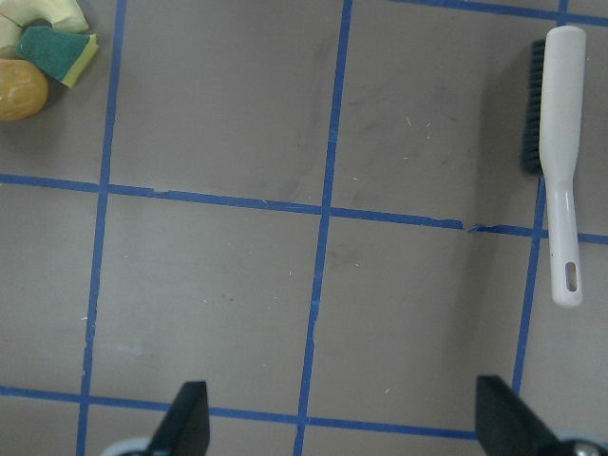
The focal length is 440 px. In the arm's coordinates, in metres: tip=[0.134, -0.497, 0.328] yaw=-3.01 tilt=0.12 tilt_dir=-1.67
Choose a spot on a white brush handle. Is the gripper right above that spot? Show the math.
White brush handle: pixel (564, 47)
Spot straight below the gripper: (311, 286)
Error right in the picture ≈ 0.254 m
Error up in the picture ≈ 0.238 m
Picture right, in the arm's axes = (cos(yaw), sin(yaw)) = (cos(-3.01), sin(-3.01)) = (-0.991, -0.131)
Picture up, in the arm's axes = (-sin(yaw), cos(yaw)) = (0.131, -0.991)
Move = error right · picture right + error up · picture up = 0.254 · (-0.991, -0.131) + 0.238 · (0.131, -0.991) = (-0.221, -0.269) m
New position = tip + move = (0.134, -0.497) + (-0.221, -0.269) = (-0.087, -0.766) m
Length of the move = √((-0.221)² + (-0.269)²) = 0.348 m
Lined up (within 0.02 m)? 0.348 ≥ 0.02, so no
